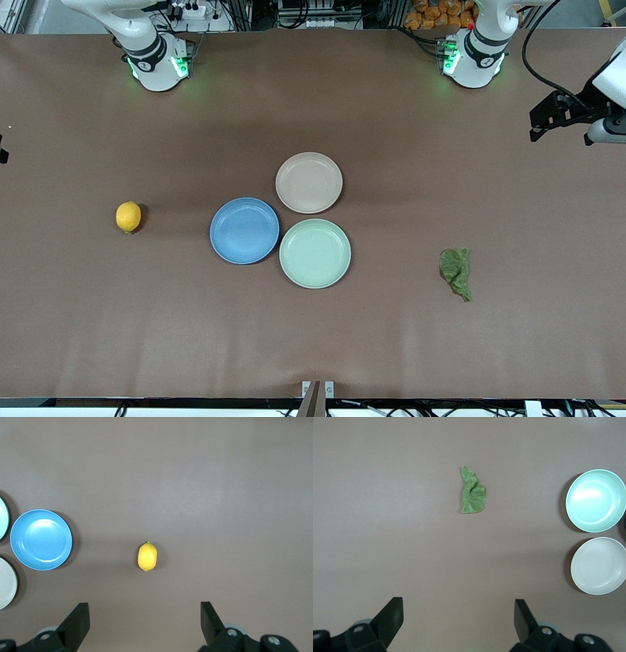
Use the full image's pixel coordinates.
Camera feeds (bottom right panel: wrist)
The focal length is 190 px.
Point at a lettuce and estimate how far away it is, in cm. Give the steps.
Position in the image: (473, 491)
Edges: (473, 472), (474, 513)
Span in pixels = √((474 - 473)² + (513 - 472)²) = 41 px
Actual span ≈ 12.7 cm
Depth = focal length · actual span / span in pixels = 190 · 12.7 / 41 = 58.9 cm
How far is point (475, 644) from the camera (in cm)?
67.9
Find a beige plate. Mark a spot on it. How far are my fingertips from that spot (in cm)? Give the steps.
Where the fingertips would meet: pixel (459, 608), depth ≈ 16.4 cm
Beige plate: pixel (598, 565), depth ≈ 64.5 cm
Forward = object depth - fingertip depth = 64.5 - 16.4 = 48.1 cm
Right of the fingertips ≈ 44.6 cm
Down from the fingertips ≈ 3.7 cm
Straight-line distance = √(forward² + right² + down²) = √(48.1² + 44.6² + 3.7²) = 65.7 cm
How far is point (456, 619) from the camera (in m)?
0.667
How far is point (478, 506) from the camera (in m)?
0.614
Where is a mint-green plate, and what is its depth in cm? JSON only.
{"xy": [596, 500], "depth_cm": 61.4}
